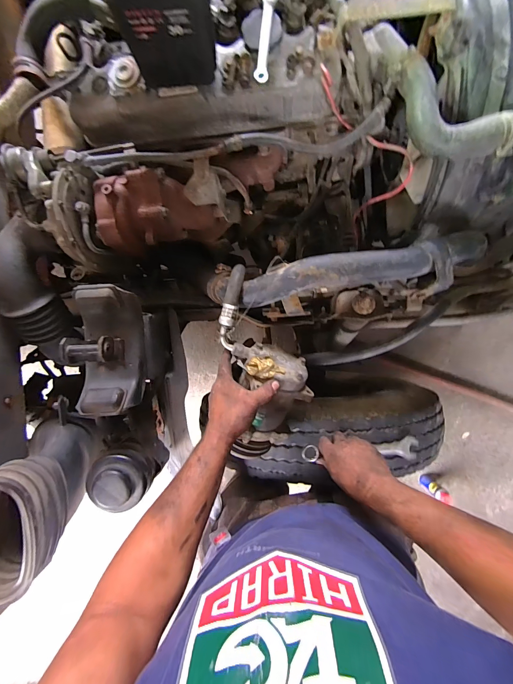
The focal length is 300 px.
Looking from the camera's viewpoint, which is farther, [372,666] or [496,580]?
[496,580]

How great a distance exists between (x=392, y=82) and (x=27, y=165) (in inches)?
21.61

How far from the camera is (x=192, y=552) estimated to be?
0.396 metres

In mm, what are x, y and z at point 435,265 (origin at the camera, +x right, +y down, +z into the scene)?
(296, -126, 498)

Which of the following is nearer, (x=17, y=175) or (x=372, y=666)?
(x=372, y=666)

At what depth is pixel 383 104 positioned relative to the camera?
46.6cm

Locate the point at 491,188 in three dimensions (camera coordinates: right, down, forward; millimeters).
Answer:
(401, -262, 515)

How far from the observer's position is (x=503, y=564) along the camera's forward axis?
0.335 meters

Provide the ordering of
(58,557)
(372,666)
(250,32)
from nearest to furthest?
(372,666), (250,32), (58,557)

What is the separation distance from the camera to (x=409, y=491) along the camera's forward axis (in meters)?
0.450

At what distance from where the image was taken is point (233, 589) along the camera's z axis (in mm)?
279

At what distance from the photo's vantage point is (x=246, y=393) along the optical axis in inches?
18.82

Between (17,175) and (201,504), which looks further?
(17,175)

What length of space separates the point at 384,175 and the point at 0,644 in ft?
8.037

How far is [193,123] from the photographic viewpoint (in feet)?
1.670

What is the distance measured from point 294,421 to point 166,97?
625mm

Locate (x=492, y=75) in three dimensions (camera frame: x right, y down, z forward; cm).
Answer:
(35.0, -39.5, 44.7)

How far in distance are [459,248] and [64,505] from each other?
0.773 metres

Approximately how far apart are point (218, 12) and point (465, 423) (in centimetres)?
154.3

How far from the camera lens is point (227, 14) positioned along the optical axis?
0.457 m

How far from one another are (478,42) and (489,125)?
0.415ft

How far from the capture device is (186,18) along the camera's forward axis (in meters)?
0.355

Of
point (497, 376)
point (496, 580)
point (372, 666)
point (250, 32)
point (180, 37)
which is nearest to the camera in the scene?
point (372, 666)
